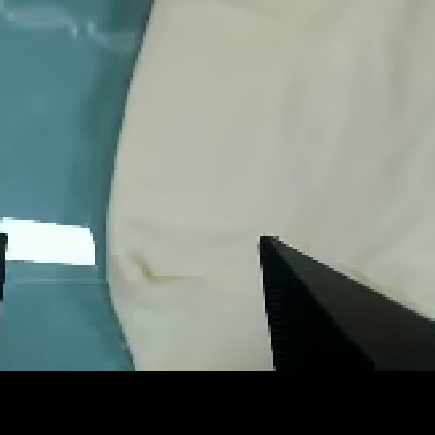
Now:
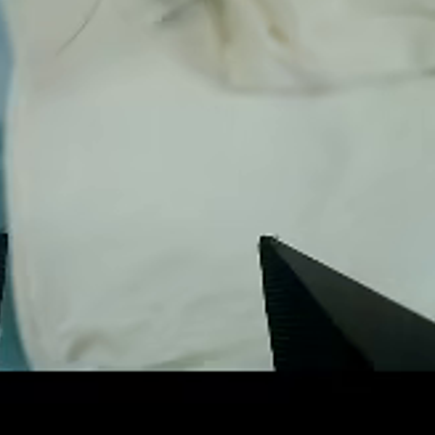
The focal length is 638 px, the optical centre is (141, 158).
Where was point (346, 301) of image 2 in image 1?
on the gripper
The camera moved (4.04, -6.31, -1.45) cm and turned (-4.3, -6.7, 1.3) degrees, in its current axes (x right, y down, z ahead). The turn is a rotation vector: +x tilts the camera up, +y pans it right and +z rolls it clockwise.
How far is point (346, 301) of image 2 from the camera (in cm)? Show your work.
In image 1: it moves with the camera, so can't triangulate
Depth ≈ 8.8 cm
